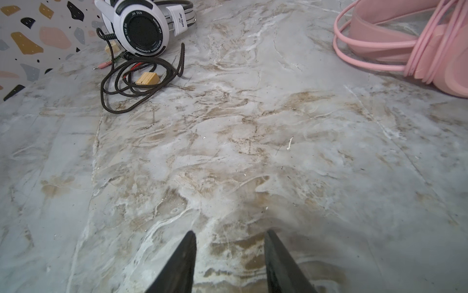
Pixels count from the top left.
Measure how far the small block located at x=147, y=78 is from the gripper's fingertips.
The gap between the jaw tips and the small block located at x=147, y=78 is about 0.301 m.

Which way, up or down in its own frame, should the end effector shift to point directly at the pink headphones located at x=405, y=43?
In the tool frame, pointing straight at the pink headphones located at x=405, y=43 requires the gripper to move up.

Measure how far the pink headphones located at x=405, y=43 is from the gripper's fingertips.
The gap between the jaw tips and the pink headphones located at x=405, y=43 is about 0.264 m.

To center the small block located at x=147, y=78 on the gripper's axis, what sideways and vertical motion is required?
The in-plane displacement from the gripper axis to the small block located at x=147, y=78 amounts to 0.146 m left and 0.054 m up.

